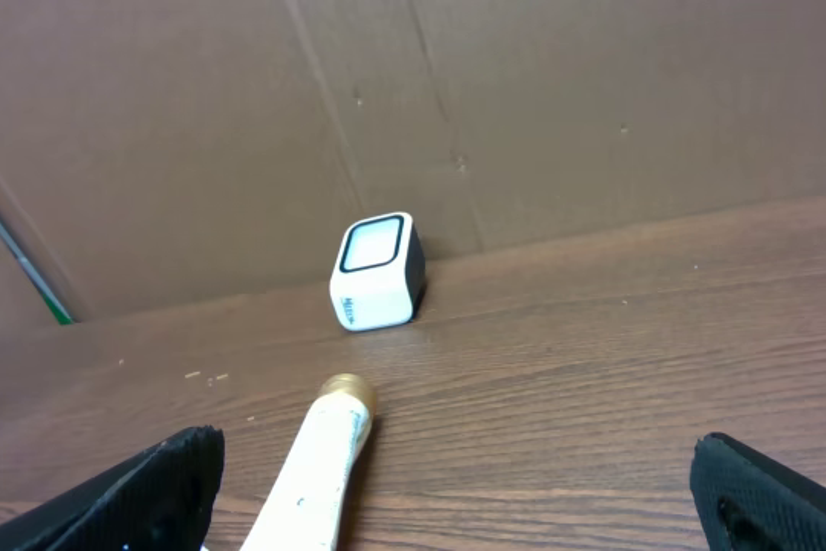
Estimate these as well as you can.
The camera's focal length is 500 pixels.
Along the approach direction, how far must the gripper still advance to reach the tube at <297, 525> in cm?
12.8
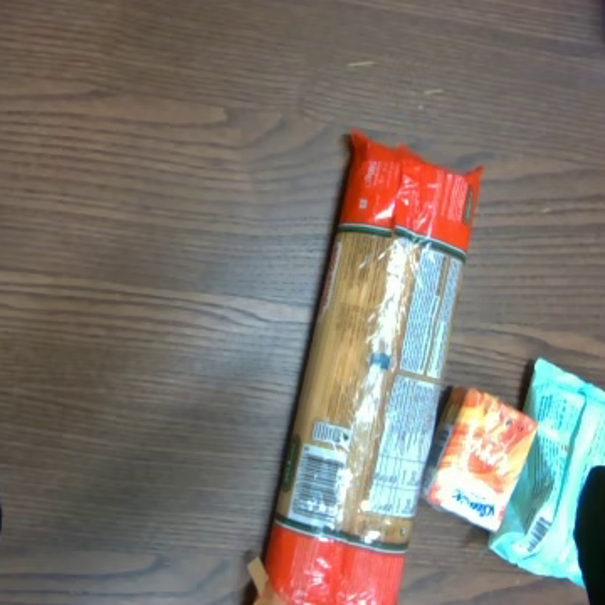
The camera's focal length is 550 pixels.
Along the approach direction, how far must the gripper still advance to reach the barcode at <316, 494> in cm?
16.4
